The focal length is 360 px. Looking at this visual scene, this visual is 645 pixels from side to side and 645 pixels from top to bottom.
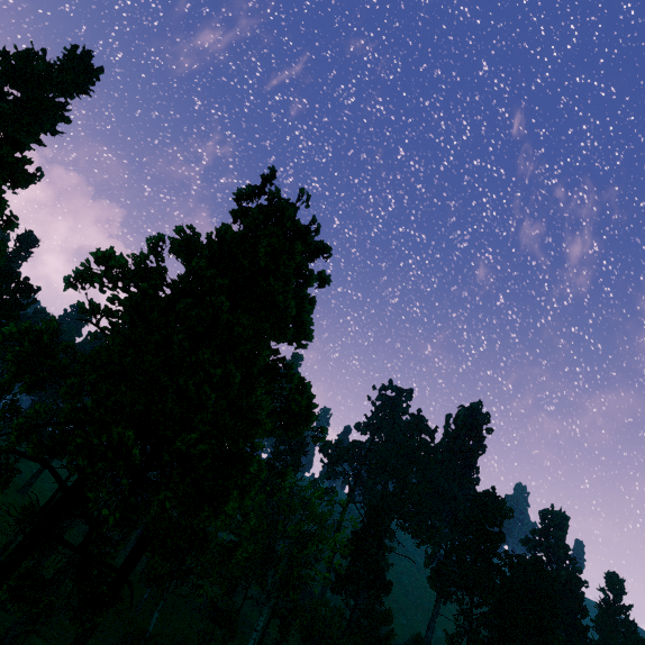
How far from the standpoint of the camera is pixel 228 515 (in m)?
17.9

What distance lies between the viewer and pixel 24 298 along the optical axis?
180 ft

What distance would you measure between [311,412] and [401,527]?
2325 inches

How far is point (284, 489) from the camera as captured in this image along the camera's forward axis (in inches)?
515

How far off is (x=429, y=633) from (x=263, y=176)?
280 feet

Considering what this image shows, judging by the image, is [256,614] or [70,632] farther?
[256,614]

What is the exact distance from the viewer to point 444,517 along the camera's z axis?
7448 cm

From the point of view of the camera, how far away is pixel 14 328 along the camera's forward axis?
10.1 meters

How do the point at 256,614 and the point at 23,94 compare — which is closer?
the point at 23,94

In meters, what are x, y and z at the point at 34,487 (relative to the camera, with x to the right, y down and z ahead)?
(-57.89, 33.19, 71.42)

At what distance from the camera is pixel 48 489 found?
7530 cm

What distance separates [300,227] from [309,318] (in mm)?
4754

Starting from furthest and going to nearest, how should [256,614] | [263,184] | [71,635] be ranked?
[256,614] → [71,635] → [263,184]

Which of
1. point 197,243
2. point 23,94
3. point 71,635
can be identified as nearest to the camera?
point 197,243

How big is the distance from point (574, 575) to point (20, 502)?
105 meters

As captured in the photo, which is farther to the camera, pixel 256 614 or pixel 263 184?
pixel 256 614

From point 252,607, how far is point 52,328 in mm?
83310

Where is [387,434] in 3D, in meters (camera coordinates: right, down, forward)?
(13.74, 23.74, 75.38)

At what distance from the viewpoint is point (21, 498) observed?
60.4 m

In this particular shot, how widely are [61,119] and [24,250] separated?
32.1 m

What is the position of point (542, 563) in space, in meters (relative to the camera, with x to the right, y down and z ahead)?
(38.88, 42.65, 62.26)

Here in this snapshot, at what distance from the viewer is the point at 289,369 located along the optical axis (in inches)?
601

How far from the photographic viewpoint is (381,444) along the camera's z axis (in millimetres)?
73649
